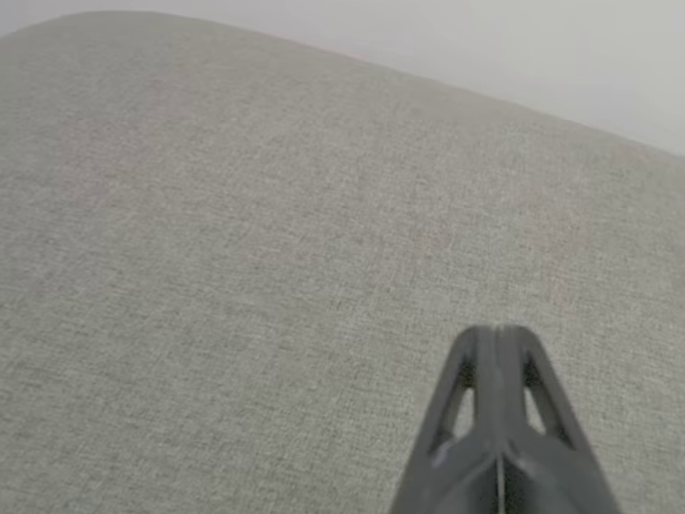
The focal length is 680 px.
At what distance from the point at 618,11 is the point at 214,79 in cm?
36.9

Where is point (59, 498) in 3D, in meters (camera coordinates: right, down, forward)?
(-0.076, 0.066, 0.210)

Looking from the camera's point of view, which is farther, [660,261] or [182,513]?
[660,261]

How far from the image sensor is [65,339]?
253 millimetres

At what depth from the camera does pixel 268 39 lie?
516 millimetres

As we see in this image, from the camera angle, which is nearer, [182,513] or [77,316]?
[182,513]

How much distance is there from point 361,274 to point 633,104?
455 mm

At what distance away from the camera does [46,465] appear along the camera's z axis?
217 millimetres

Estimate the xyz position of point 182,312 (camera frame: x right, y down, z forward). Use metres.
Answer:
(-0.056, 0.019, 0.265)

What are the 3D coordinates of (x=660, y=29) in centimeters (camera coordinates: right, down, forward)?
(28.5, -21.0, 57.2)

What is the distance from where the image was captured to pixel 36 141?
1.165ft

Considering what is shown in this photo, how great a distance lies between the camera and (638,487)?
21.8 cm

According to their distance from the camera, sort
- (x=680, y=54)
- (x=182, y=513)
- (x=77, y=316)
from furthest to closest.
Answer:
1. (x=680, y=54)
2. (x=77, y=316)
3. (x=182, y=513)

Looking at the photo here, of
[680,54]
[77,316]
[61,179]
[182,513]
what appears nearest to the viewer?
[182,513]

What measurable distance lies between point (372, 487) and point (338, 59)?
0.36 meters

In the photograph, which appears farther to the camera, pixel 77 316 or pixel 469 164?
pixel 469 164

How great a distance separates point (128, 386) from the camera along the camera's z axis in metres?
0.24

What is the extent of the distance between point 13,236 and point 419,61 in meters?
0.44

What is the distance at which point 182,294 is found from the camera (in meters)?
0.27

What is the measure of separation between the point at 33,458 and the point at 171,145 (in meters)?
0.18

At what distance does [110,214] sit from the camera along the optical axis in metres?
0.31

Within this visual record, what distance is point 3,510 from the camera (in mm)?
206

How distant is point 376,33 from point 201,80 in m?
0.27
